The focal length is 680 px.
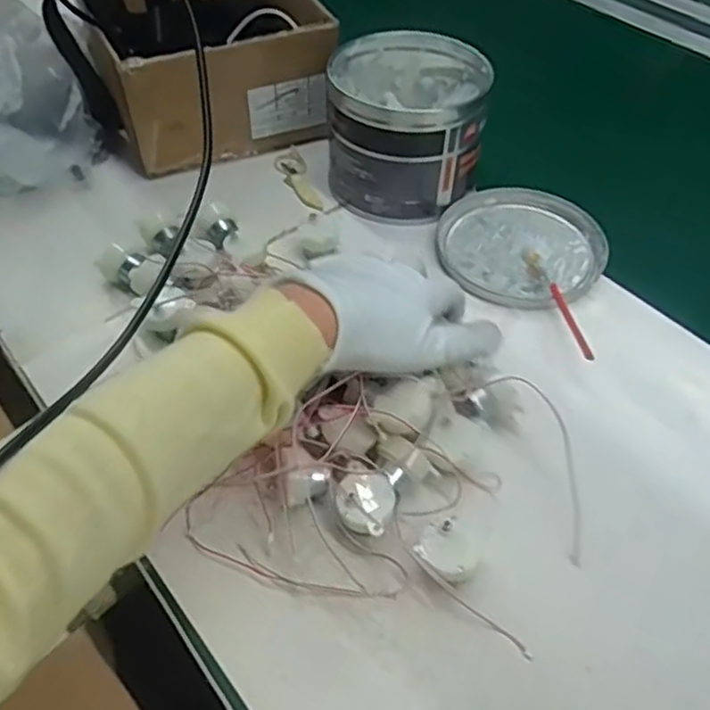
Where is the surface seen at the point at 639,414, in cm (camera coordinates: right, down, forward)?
(17.9, 3.7, 42.4)

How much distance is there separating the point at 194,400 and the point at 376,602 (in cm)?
14.5

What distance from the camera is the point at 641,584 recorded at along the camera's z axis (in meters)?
0.360

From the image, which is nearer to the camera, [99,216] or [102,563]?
[102,563]

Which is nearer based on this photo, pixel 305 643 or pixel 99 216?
pixel 305 643

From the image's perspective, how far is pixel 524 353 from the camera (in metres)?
0.441

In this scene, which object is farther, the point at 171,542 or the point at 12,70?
the point at 12,70

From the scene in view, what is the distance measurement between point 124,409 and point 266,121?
0.383 m

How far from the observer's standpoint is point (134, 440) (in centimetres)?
28.6

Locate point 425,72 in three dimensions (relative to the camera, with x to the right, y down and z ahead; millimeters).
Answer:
(61, -245, 588)

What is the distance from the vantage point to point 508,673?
0.331m

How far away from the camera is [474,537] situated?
35.6 centimetres

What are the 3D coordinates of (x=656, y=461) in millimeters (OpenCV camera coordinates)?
(181, 64, 405)

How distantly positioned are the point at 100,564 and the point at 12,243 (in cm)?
35.2

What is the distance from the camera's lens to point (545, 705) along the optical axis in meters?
0.323

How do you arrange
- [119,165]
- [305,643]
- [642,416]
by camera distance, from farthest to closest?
[119,165] → [642,416] → [305,643]

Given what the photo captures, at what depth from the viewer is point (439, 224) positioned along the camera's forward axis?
0.548 m

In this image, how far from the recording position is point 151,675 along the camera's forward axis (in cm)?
44.7

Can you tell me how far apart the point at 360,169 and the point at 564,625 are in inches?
14.05

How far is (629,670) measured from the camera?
1.095ft

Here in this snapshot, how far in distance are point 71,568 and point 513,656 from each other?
0.213 meters

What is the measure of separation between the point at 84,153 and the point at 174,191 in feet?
0.270

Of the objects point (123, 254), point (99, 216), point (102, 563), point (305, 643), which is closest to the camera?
point (102, 563)
